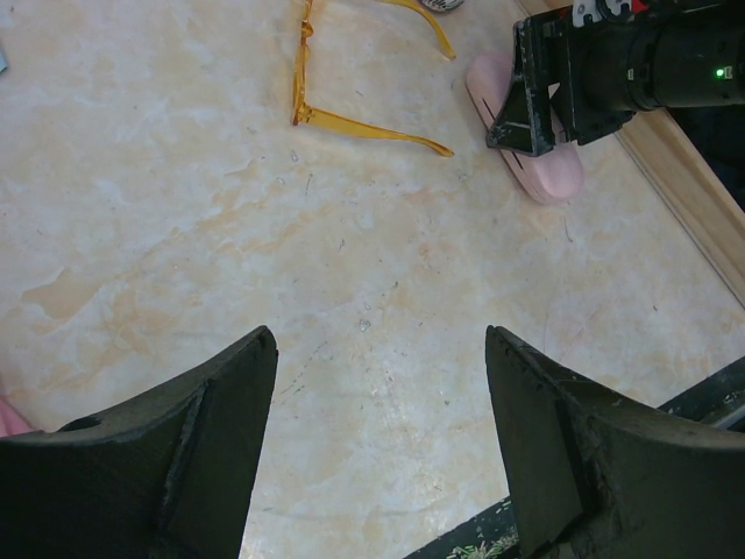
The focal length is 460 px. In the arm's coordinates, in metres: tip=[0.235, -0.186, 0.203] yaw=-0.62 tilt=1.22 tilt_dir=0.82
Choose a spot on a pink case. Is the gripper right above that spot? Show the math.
Pink case: pixel (552, 177)
Where the gripper would land: (294, 389)
Error right in the image ≈ 0.215 m
Error up in the image ≈ 0.191 m
Image right, in the arm's axes = (cos(yaw), sin(yaw)) = (cos(-0.62), sin(-0.62)) = (0.814, -0.581)
Image up, in the arm's axes = (-sin(yaw), cos(yaw)) = (0.581, 0.814)
Move = error right * image right + error up * image up = 0.215 * (0.814, -0.581) + 0.191 * (0.581, 0.814) = (0.286, 0.031) m
Target = tip + move = (0.235, -0.186) + (0.286, 0.031) = (0.521, -0.155) m
Length of the move = sqrt(0.286^2 + 0.031^2) = 0.288 m
Lined up (within 0.02 m)? 0.288 >= 0.02, so no
